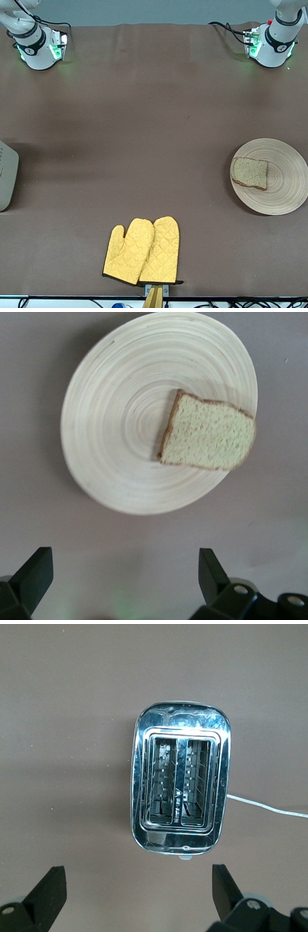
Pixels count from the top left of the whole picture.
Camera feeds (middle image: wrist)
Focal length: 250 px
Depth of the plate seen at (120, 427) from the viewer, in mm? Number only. 370
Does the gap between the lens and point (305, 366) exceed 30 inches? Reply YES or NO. NO.
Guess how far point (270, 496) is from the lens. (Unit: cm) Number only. 60.4
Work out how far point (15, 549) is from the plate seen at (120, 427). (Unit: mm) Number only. 279
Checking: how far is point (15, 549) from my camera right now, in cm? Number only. 41.2
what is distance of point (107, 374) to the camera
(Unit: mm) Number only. 315
